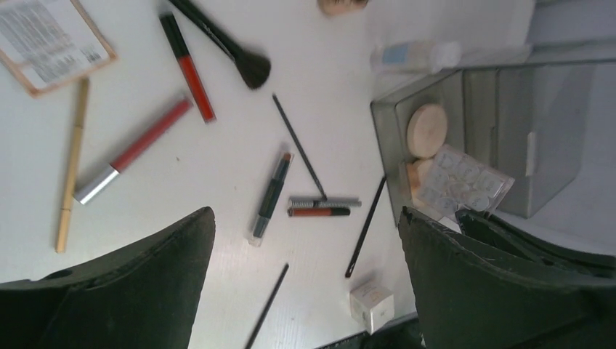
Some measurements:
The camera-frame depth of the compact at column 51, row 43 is 0.23 metres.
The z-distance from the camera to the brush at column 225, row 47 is 0.31 metres.
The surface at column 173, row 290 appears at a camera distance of 0.10 metres.
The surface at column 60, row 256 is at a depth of 0.28 metres.
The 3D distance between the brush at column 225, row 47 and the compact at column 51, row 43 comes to 0.14 metres.
